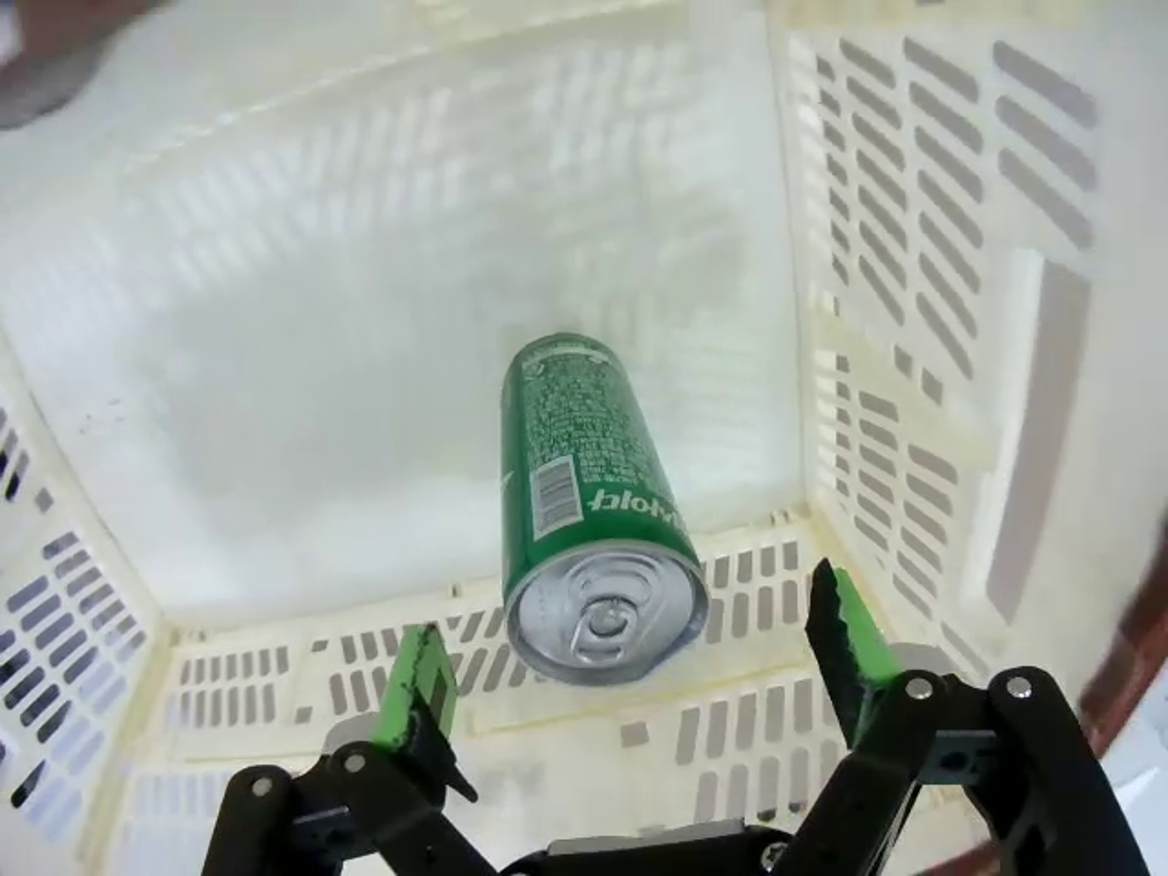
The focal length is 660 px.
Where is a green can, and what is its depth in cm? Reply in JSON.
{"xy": [586, 491], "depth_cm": 16.8}
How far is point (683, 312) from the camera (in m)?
0.259
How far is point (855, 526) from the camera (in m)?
0.261
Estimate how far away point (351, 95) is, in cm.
20.0
